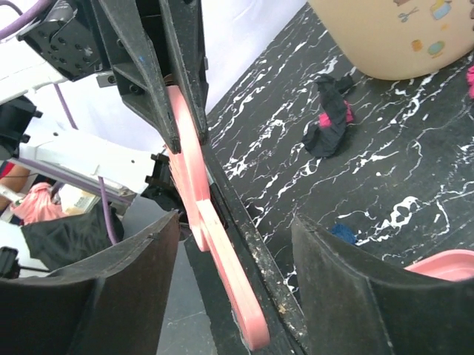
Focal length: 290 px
**Question:** To hide the part of the beige bucket at (395,40), which half of the photo should you cover, the left or right?
**Answer:** right

**Question:** Is it true that the part of the beige bucket at (395,40) is anywhere but the right half of the image?
**Answer:** no

**Question:** When the pink dustpan at (452,265) is dragged toward the photo's centre, which side of it leads, left or right?
**Answer:** left

